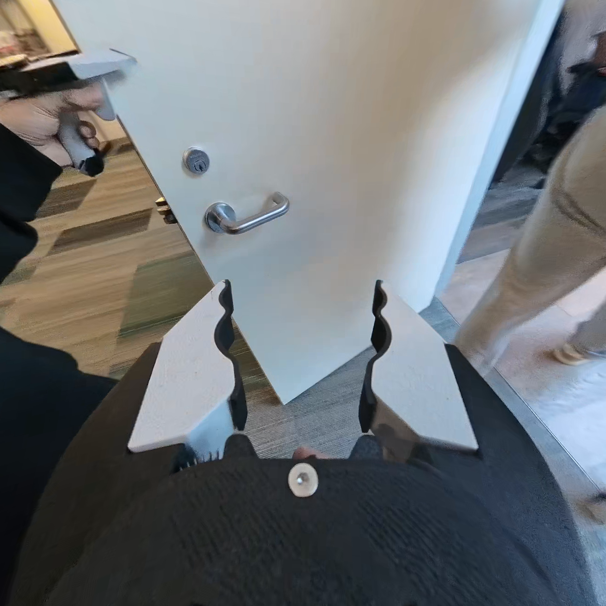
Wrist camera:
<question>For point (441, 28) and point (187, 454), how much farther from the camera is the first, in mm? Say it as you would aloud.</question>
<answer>four hundred twenty-three millimetres</answer>
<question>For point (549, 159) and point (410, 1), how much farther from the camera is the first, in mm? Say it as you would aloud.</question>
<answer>one thousand six hundred thirty-three millimetres</answer>
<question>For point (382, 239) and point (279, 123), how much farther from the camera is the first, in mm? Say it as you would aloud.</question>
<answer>three hundred fifty-seven millimetres</answer>
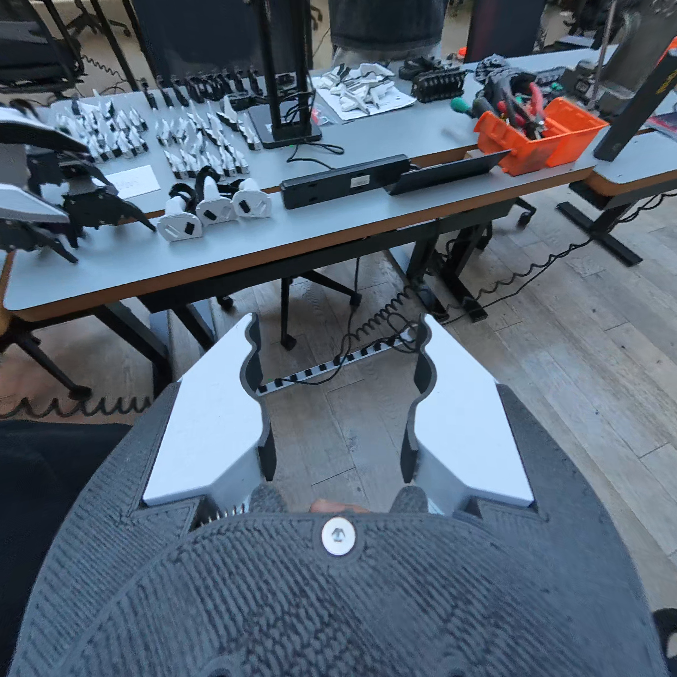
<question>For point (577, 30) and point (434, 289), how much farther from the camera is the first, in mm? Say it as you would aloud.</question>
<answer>one thousand three hundred seventy-six millimetres</answer>
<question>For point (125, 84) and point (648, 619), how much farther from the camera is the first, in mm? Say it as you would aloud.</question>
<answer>two thousand six hundred nine millimetres</answer>
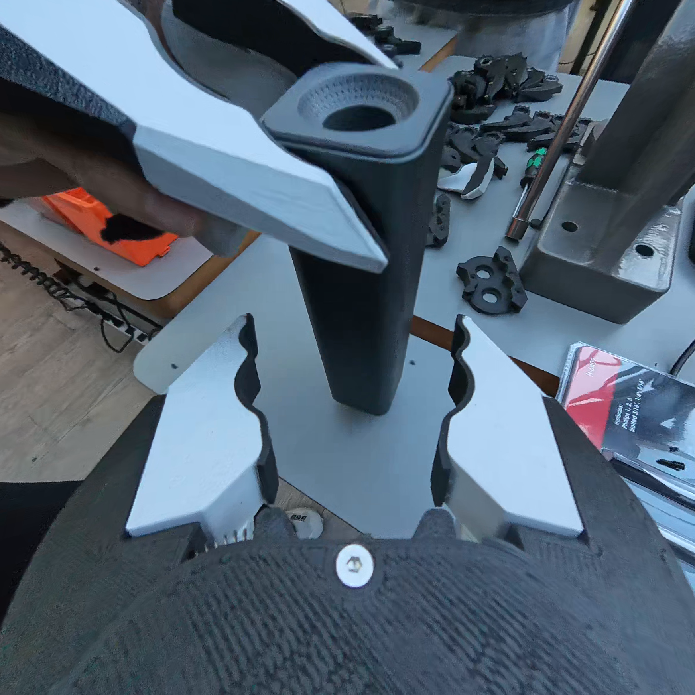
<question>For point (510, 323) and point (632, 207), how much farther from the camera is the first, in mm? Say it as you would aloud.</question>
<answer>sixty-three millimetres</answer>
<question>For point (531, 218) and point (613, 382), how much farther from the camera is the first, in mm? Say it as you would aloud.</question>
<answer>one hundred ten millimetres</answer>
